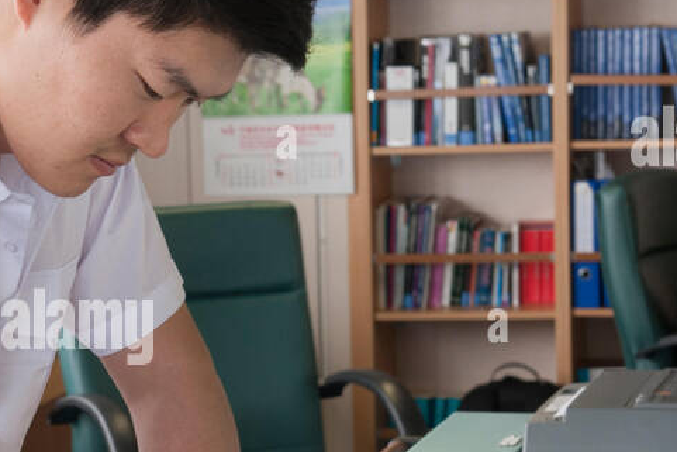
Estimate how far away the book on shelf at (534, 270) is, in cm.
600.4
